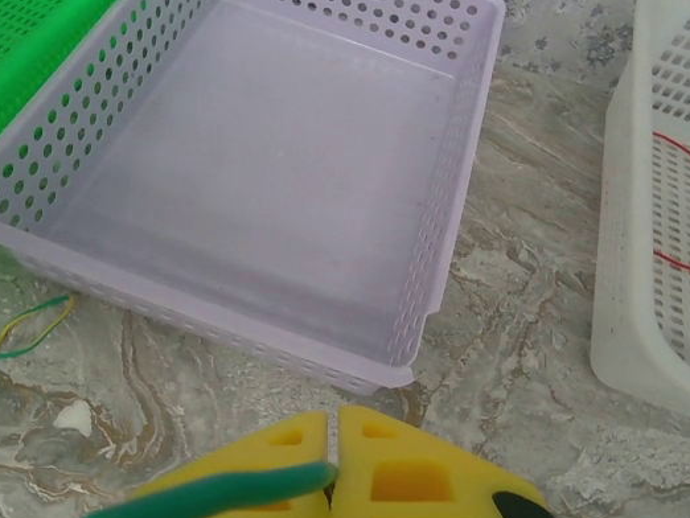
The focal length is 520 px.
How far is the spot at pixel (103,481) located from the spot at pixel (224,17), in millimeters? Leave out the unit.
384
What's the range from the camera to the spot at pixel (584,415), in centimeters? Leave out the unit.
34.6
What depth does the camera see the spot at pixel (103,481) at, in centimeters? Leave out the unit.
27.7
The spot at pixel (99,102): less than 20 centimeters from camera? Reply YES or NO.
NO
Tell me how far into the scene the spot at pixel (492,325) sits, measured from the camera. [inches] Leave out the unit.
14.4
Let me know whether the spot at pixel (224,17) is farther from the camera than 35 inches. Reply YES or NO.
NO
